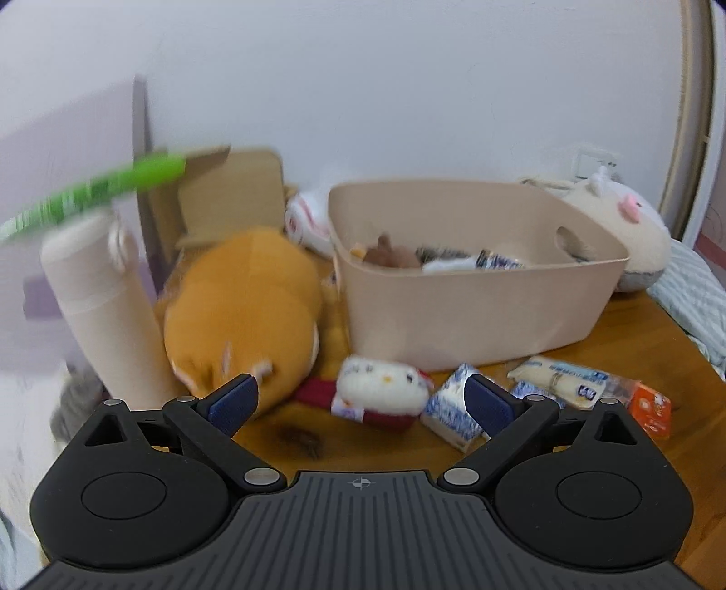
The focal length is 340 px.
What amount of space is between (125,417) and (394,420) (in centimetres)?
19.2

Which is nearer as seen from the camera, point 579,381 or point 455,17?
point 579,381

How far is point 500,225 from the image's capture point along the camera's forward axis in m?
0.43

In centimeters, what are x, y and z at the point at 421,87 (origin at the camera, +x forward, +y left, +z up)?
(46.2, -9.4, 33.6)

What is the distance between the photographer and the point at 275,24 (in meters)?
0.37

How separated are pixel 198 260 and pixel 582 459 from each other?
291 mm

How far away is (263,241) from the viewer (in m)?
0.27

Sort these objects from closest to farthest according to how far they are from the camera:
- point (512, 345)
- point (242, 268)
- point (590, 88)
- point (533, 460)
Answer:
point (533, 460) < point (242, 268) < point (512, 345) < point (590, 88)

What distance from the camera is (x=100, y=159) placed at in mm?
376

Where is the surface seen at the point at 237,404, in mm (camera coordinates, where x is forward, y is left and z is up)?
(114, 46, -39)

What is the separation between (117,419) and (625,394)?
1.042 feet

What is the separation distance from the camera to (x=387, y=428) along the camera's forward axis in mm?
242

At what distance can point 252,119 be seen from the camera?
18.06 inches

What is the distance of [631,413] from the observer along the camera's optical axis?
8.02 inches

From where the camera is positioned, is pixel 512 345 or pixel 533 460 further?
pixel 512 345

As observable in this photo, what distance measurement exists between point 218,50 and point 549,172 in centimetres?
63.5

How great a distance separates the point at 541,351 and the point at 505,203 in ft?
0.69

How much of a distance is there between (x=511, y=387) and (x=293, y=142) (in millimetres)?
461

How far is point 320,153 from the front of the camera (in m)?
0.51

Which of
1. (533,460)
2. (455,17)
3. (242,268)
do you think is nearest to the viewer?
(533,460)

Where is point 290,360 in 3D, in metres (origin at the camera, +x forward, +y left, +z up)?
(0.227, 0.050, -0.043)

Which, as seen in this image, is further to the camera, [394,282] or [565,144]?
[565,144]

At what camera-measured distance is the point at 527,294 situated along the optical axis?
0.24m
